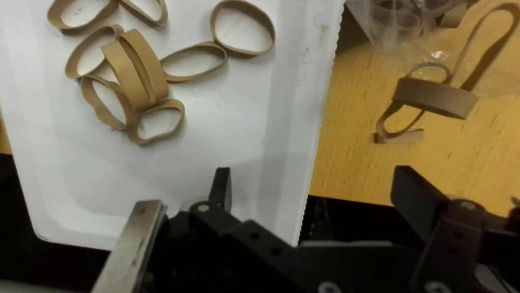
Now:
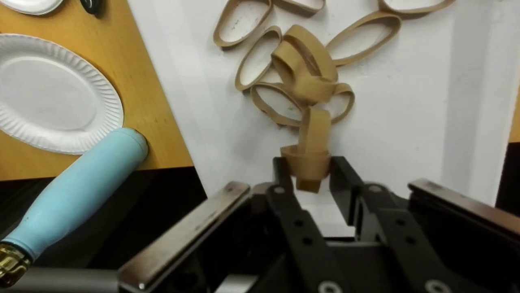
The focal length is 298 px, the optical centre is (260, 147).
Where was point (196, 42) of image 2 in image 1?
[33, 15]
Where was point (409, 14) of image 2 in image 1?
[236, 52]
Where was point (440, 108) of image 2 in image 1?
[258, 146]
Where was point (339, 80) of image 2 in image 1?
[174, 96]
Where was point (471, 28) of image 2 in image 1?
[284, 80]
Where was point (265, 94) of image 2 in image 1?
[100, 90]
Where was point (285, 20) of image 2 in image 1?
[128, 22]
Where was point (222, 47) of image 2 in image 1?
[62, 29]
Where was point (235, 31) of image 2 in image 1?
[77, 17]
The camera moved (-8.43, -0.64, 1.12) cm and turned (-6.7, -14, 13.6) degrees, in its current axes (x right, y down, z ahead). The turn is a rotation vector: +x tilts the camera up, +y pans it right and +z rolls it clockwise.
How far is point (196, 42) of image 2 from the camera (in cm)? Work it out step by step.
Match in image 1: (33, 15)
Lens distortion: small
Corrected for the turn = (33, 15) rotated by (6.7, 14, -13.6) degrees = (100, 39)
Shift in x = 100 − 196 = -96 px
Pixels from centre = 100 − 260 = -160 px
Depth = (focal length × move right − pixels from centre × move ahead) ÷ shift = (298 × (-8.43) − (-160) × 1.12) ÷ (-96) = (-2512.14 − (-179.2)) ÷ (-96) = -2332.94 ÷ (-96) = 24.3 cm
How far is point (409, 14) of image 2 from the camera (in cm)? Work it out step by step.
Match in image 1: (236, 52)
Lens distortion: small
Corrected for the turn = (236, 52) rotated by (6.7, 14, -13.6) degrees = (282, 12)
Shift in x = 282 − 409 = -127 px
Pixels from centre = 282 − 260 = 22 px
Depth = (focal length × move right − pixels from centre × move ahead) ÷ shift = (298 × (-8.43) − 22 × 1.12) ÷ (-127) = (-2512.14 − 24.64) ÷ (-127) = -2536.78 ÷ (-127) = 20.0 cm
